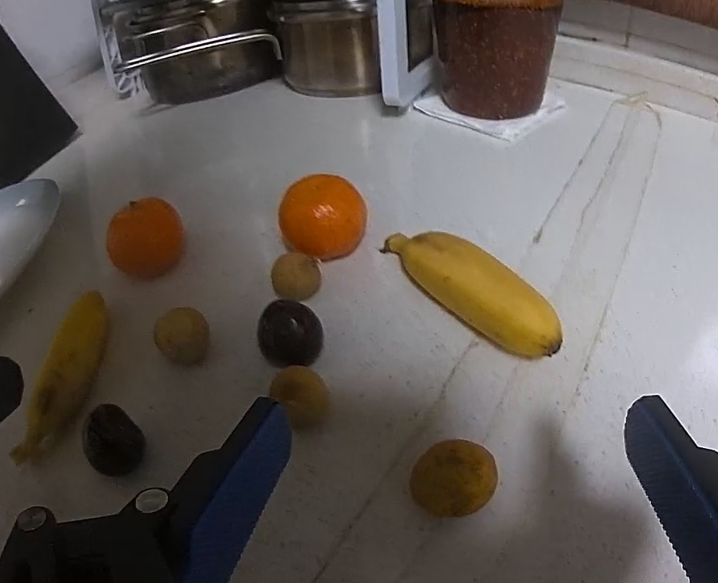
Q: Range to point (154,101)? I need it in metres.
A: 0.493 metres
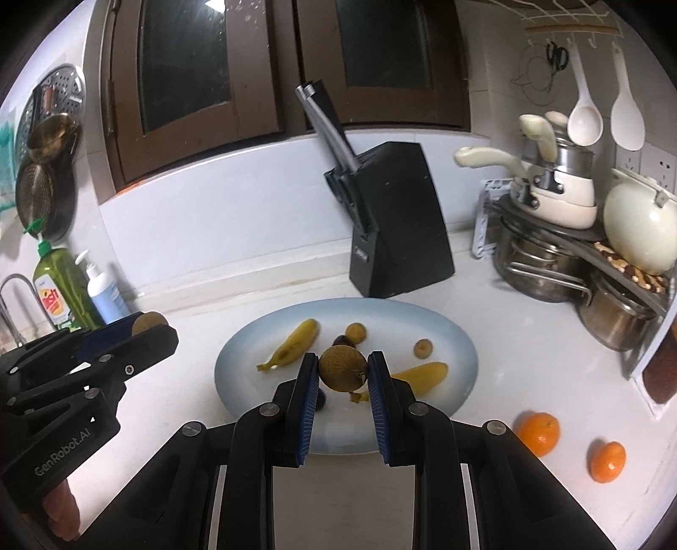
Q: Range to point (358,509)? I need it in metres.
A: 0.163 metres
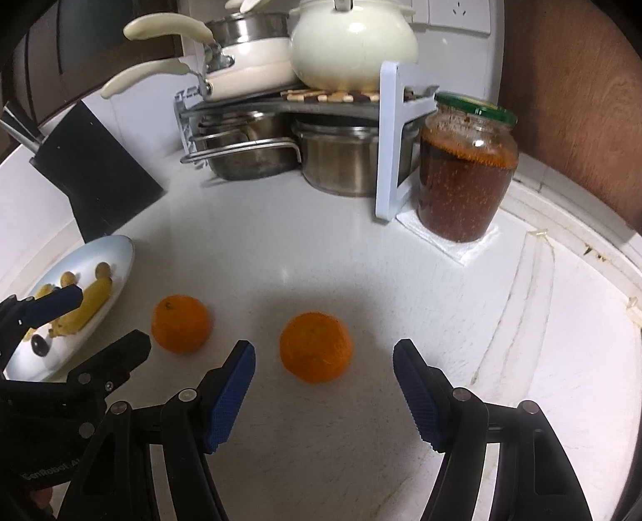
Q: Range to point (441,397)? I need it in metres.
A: 0.065 metres
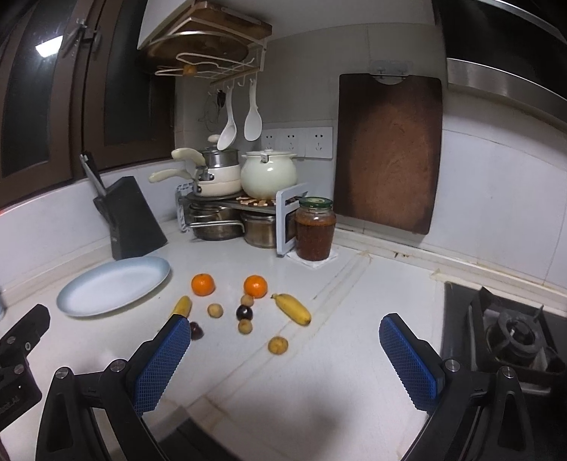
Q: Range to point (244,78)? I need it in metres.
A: 0.587 metres
